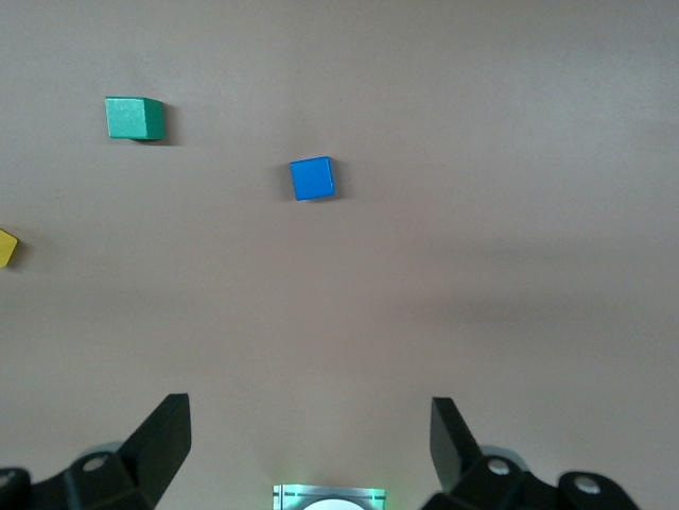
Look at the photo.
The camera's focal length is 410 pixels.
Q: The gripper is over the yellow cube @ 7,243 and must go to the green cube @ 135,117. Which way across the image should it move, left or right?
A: Right
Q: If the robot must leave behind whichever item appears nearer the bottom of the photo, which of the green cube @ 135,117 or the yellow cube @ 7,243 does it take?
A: The green cube
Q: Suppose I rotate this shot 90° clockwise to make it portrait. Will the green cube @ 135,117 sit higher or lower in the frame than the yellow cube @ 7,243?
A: Lower
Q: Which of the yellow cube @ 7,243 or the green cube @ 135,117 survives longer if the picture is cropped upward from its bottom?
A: The green cube
